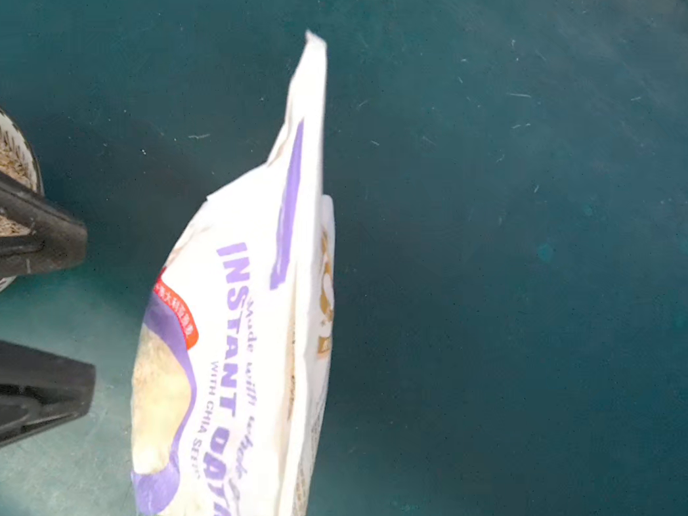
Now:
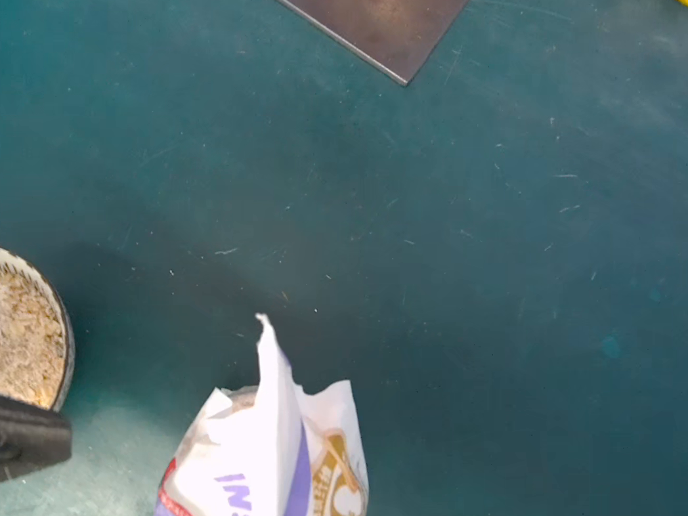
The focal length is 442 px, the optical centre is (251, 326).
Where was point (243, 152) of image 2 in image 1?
[220, 40]
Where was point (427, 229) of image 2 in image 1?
[391, 132]
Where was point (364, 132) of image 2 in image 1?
[338, 33]
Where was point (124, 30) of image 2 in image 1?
out of view
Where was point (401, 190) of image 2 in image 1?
[370, 93]
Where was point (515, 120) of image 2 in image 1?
[479, 38]
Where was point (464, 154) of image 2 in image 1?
[431, 65]
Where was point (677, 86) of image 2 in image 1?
[625, 23]
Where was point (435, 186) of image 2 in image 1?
[402, 92]
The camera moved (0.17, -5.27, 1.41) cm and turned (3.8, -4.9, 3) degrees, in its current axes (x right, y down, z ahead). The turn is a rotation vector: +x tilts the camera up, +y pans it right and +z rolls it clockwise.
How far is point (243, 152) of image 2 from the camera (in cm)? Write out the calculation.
Match in image 1: (220, 40)
Lens distortion: small, but non-square pixels can throw off triangulation
Depth by eye ≈ 31.0 cm
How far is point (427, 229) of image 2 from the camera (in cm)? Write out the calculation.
Match in image 1: (391, 132)
Lens distortion: small, but non-square pixels can throw off triangulation
Depth by eye ≈ 30.0 cm
